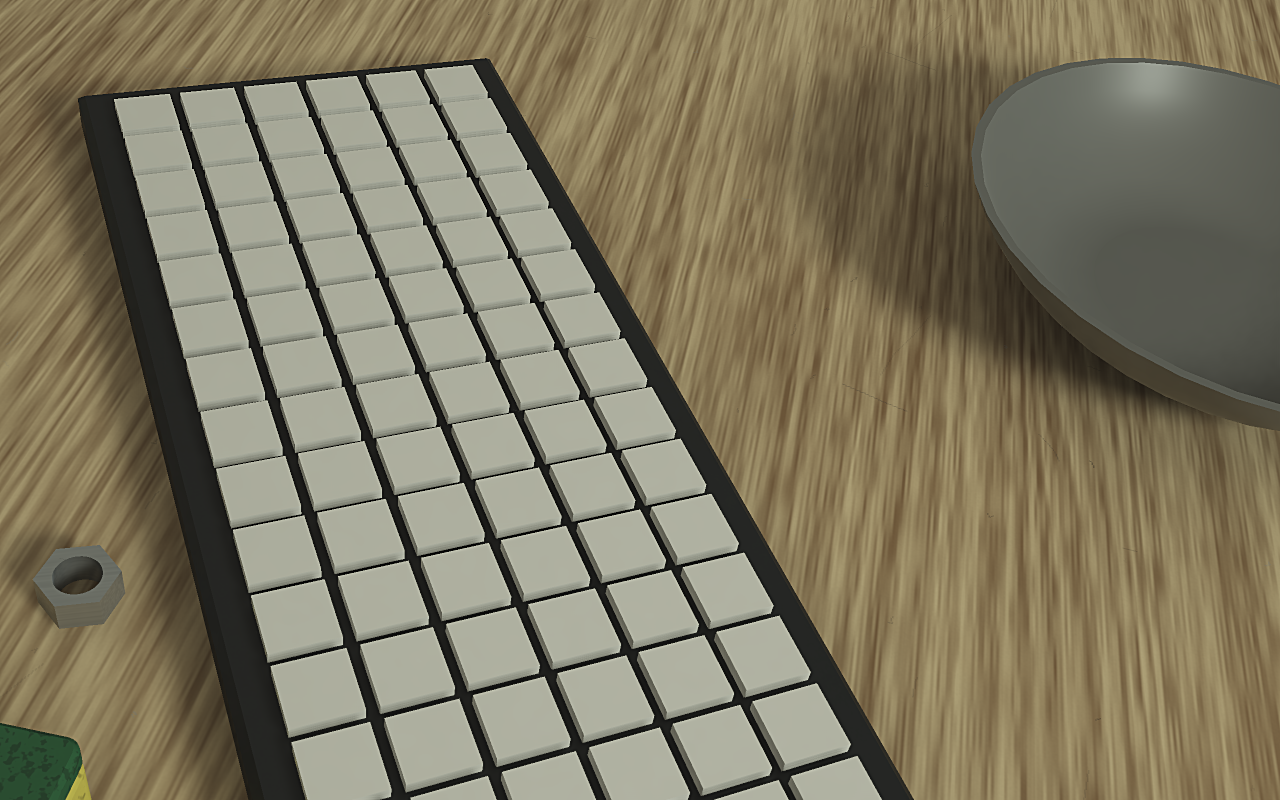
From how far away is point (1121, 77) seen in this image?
1.629 ft

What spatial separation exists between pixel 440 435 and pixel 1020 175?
22.1 centimetres

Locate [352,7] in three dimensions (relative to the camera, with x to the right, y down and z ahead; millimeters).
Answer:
(-102, -139, 519)

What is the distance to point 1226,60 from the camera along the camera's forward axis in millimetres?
585

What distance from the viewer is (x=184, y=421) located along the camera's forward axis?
353mm

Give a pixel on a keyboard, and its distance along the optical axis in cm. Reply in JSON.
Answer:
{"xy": [445, 464], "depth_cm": 35.1}

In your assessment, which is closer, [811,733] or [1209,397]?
[811,733]

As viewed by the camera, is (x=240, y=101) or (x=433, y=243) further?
(x=240, y=101)

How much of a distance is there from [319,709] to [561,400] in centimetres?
10.9

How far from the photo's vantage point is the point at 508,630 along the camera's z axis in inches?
12.59

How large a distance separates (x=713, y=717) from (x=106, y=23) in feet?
1.074

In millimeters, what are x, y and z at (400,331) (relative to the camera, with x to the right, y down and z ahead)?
(-62, -18, 381)

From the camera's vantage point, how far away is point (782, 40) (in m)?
0.546

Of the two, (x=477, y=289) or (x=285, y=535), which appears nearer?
(x=285, y=535)

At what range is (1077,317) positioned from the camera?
396mm

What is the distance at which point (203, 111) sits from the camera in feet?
1.429

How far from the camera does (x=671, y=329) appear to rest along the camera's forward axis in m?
0.423

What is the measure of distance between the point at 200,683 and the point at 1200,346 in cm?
30.6
